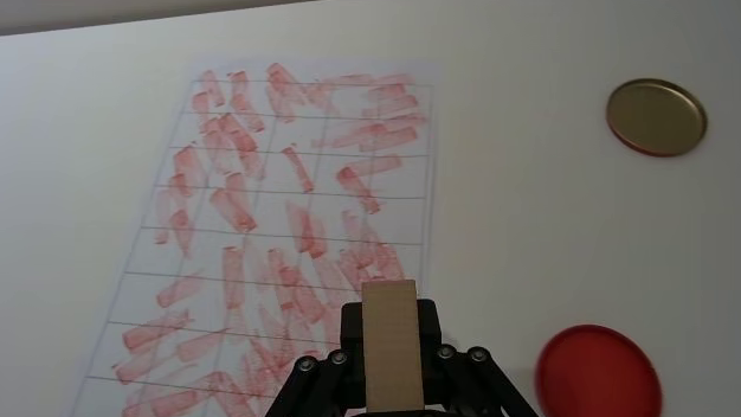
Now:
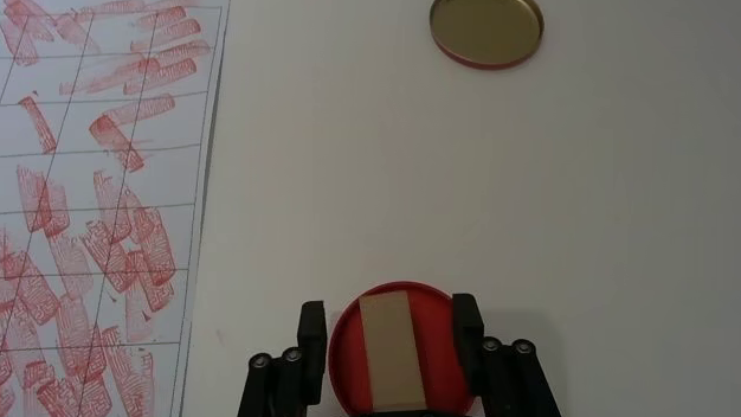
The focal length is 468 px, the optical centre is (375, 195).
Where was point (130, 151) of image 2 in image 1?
[369, 197]
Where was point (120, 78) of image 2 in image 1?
[356, 138]
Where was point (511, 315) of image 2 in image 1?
[681, 363]
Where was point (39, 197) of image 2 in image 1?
[304, 226]
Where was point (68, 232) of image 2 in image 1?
[326, 256]
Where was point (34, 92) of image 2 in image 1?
[293, 144]
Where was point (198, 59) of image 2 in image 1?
[417, 128]
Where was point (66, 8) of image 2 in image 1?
[312, 79]
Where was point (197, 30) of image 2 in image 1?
[414, 104]
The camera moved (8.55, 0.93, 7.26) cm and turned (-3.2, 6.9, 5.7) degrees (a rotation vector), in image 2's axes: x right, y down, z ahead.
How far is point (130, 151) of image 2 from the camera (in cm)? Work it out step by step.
Same point in image 1: (369, 197)
Lens distortion: small
With the camera's turn undone = (369, 197) rotated by (3.2, -6.9, -5.7) degrees = (311, 174)
Disparity in x = 311 − 130 = 181 px
Pixels from centre = 311 − 375 = -64 px
Depth = (focal length × move right − pixels from centre × move ahead) ÷ disparity = (468 × 8.55 − (-64) × 7.26) ÷ 181 = (4001.4 − (-464.64)) ÷ 181 = 4466.04 ÷ 181 = 24.7 cm
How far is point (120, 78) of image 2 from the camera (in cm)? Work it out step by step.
Same point in image 1: (356, 138)
Lens distortion: small
With the camera's turn undone = (356, 138) rotated by (3.2, -6.9, -5.7) degrees = (292, 115)
Disparity in x = 292 − 120 = 172 px
Pixels from centre = 292 − 375 = -83 px
Depth = (focal length × move right − pixels from centre × move ahead) ÷ disparity = (468 × 8.55 − (-83) × 7.26) ÷ 172 = (4001.4 − (-602.58)) ÷ 172 = 4603.98 ÷ 172 = 26.8 cm
